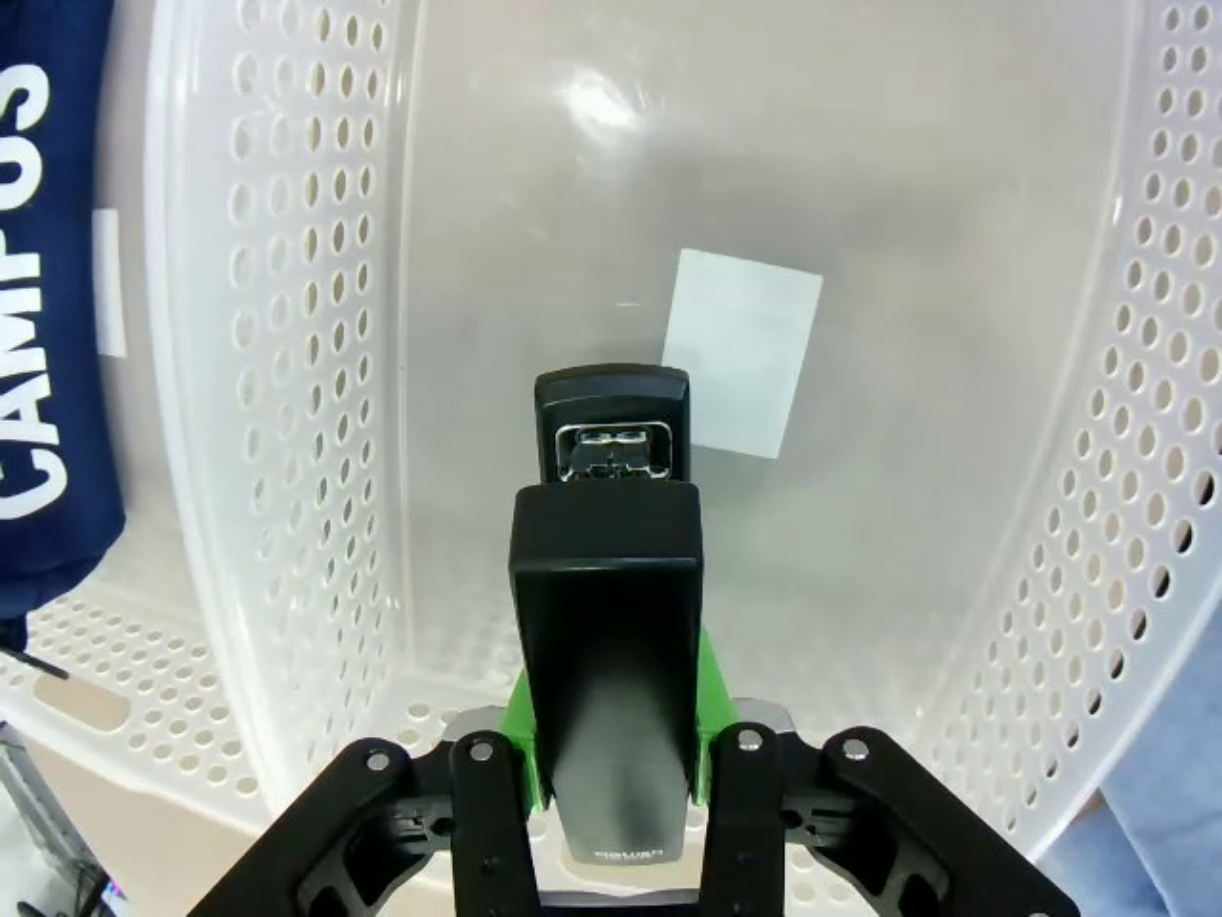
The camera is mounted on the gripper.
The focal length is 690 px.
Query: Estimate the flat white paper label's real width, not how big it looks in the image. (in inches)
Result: Approximately 1.4 in.
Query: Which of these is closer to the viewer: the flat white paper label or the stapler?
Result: The stapler is closer.
